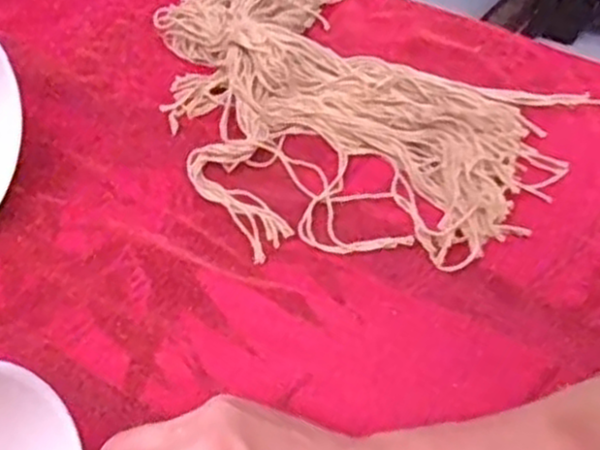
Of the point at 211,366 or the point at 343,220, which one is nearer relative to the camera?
the point at 211,366

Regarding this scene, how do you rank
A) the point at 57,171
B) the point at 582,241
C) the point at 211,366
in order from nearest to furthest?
the point at 211,366 → the point at 582,241 → the point at 57,171

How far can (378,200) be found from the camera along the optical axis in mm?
468

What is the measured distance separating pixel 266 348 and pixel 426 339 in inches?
3.25

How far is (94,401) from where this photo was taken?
0.372 metres

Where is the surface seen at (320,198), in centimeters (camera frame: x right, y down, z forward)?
(1.1, -1.6, 46.7)

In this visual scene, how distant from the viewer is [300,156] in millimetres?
496

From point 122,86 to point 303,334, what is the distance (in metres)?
0.258

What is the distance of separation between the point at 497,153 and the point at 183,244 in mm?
196

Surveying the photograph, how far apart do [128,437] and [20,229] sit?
19.9 centimetres

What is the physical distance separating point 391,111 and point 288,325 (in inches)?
6.56

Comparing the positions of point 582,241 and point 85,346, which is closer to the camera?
point 85,346

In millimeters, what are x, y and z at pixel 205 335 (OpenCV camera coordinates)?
(-50, 57, 398)

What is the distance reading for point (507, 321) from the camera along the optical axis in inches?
16.10

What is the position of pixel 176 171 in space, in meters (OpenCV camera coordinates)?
(-0.079, -0.034, 0.488)

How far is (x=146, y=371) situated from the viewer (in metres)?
0.384

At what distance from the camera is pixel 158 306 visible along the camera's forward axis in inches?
16.18

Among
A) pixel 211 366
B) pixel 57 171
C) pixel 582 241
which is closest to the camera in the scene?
pixel 211 366

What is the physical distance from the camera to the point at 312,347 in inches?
15.65

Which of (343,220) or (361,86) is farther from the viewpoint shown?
(361,86)

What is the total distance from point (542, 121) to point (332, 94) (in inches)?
5.43

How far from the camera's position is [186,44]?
0.572 metres

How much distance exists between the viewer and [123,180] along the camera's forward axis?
1.578 feet
